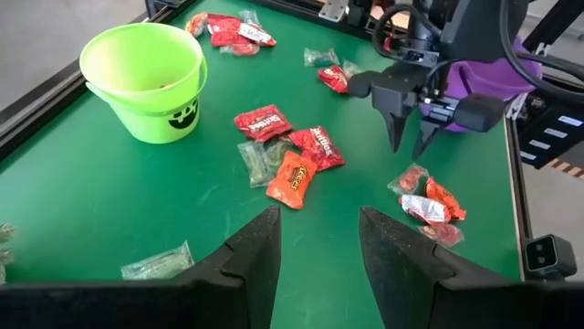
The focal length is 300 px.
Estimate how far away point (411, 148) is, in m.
0.509
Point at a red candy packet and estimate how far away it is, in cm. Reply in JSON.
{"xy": [262, 123], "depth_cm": 48.4}
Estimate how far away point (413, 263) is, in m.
0.068
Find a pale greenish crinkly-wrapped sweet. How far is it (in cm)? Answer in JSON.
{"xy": [161, 266], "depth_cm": 34.4}
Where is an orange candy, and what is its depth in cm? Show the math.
Position in the image: (288, 185)
Edges: (277, 171), (307, 187)
Size in pixels = √((307 − 277)² + (187 − 171)²) = 34 px
Real size ≈ 4.9 cm
Distance from the camera = focal length × real size ÷ size in pixels = 300 × 4.9 ÷ 34 = 43.2 cm
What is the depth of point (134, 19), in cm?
201.5
